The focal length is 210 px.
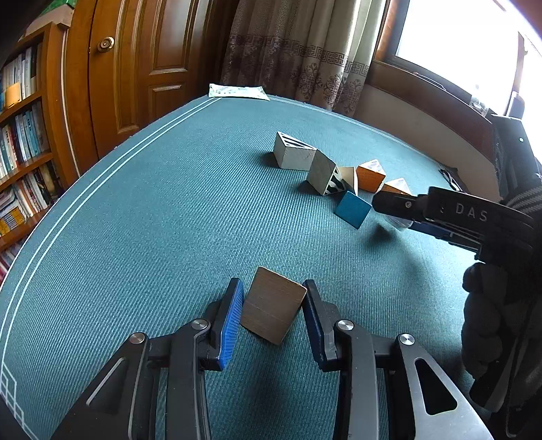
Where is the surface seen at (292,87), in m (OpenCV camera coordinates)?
(0.083, -0.517, 0.698)

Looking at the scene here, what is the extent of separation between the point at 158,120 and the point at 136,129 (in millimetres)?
724

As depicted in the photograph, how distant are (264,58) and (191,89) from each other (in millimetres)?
402

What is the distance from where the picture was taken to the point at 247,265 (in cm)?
14.1

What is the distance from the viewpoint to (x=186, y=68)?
73.5 cm

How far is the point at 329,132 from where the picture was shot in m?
0.365

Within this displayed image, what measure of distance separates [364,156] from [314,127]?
4.27 inches

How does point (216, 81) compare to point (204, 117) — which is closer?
point (204, 117)

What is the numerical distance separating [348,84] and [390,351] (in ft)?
2.670

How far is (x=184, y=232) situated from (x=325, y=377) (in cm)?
13.9

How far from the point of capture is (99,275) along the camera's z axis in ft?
0.349

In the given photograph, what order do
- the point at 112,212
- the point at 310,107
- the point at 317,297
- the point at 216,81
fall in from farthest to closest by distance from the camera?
the point at 216,81
the point at 310,107
the point at 112,212
the point at 317,297

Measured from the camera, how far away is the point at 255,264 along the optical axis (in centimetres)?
14.3

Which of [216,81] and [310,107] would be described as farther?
[216,81]

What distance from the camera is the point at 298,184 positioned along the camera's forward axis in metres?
0.218

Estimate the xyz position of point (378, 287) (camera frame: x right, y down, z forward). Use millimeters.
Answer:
(86, 53, 146)

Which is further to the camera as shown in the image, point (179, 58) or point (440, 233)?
point (179, 58)

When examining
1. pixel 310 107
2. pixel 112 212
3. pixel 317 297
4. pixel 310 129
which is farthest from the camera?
pixel 310 107

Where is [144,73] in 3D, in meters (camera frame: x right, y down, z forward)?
(-0.547, -0.645, 0.625)

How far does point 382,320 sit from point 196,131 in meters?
0.312

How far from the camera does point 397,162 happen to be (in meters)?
0.351

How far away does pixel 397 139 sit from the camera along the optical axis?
0.478 meters

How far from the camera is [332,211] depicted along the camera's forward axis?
7.87 inches
